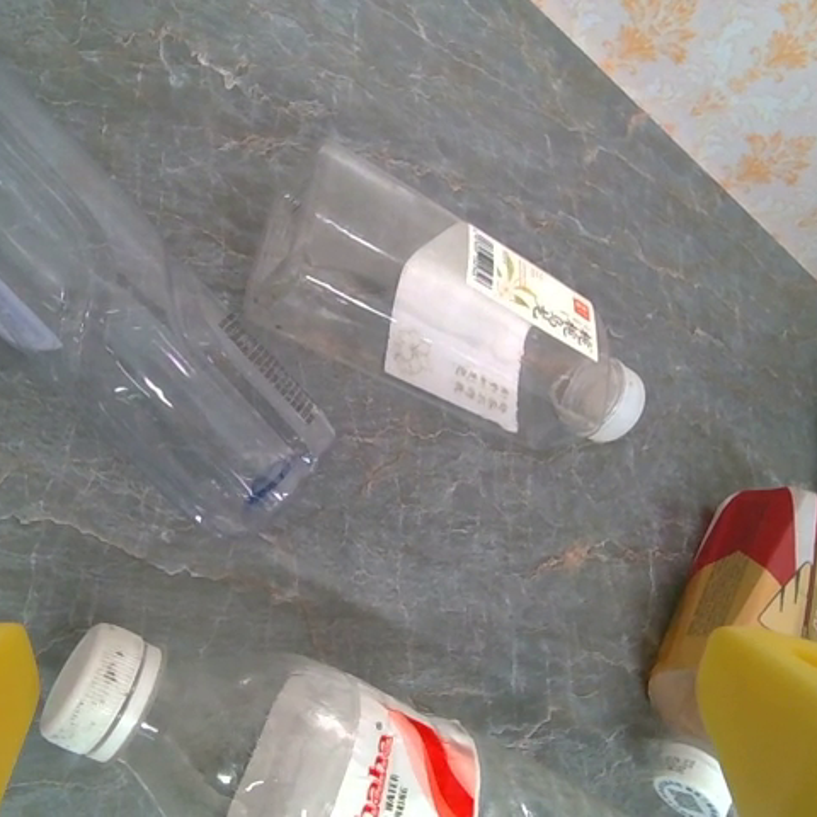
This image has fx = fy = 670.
If you read the image row by row starting at the bottom edge, which of the red-and-white bottle @ 332,749 or the blue-capped bottle @ 43,256 comes up first?
A. the red-and-white bottle B. the blue-capped bottle
Answer:
A.
If this photo were printed on thin paper and viewed through the back against a light, would the blue-capped bottle @ 43,256 appear to the left or right of the white-labelled bottle @ 451,315?
A. left B. right
Answer:
B.
If the white-labelled bottle @ 451,315 were shoved straight toward the blue-capped bottle @ 43,256, which way would it slide in the camera's view, left or right?
A. right B. left
Answer:
B.
Moving the red-and-white bottle @ 332,749 and the white-labelled bottle @ 451,315 only sideways so that one eclipses the other as seen from the camera, which gets eclipsed, the red-and-white bottle @ 332,749 or the white-labelled bottle @ 451,315?
A. the white-labelled bottle B. the red-and-white bottle
Answer:
A.
If the two objects were slid sideways until they lined up along the camera's line of sight, which would block the other from view, the blue-capped bottle @ 43,256 or the white-labelled bottle @ 451,315?
A. the white-labelled bottle B. the blue-capped bottle
Answer:
B.
Reading the image from its top edge downward, does the white-labelled bottle @ 451,315 come after the red-and-white bottle @ 332,749?
A. yes B. no
Answer:
B.
